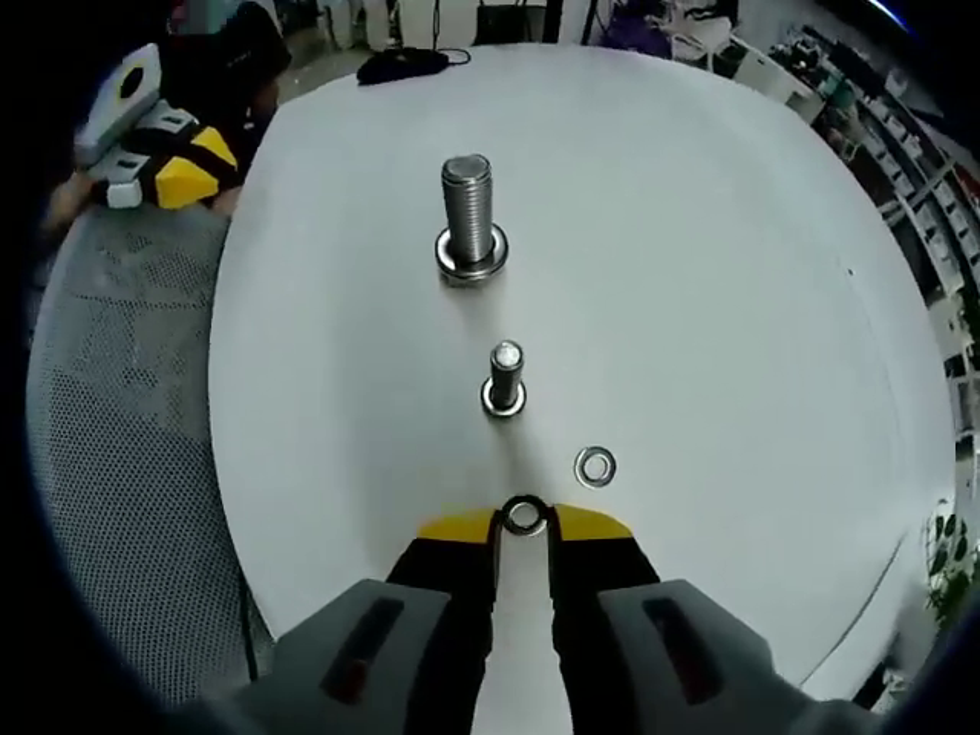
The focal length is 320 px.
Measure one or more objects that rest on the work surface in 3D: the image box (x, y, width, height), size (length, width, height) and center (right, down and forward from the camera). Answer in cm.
- silver metal bolt: [481, 340, 46, 78], [1.9, 1.4, 6.2], [0.6, 0.7, 11.8] cm
- silver metal bolt: [436, 155, 72, 128], [3.5, 2.5, 6.9], [-1.0, -5.8, 13.5] cm

